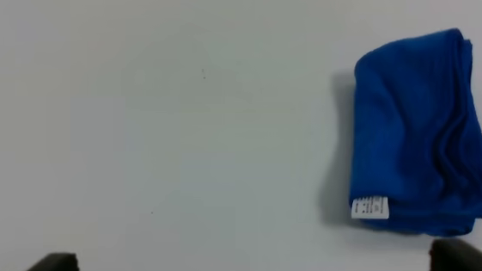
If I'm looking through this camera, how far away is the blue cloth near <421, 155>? 34.5 cm
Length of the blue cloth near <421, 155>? 14.1 cm
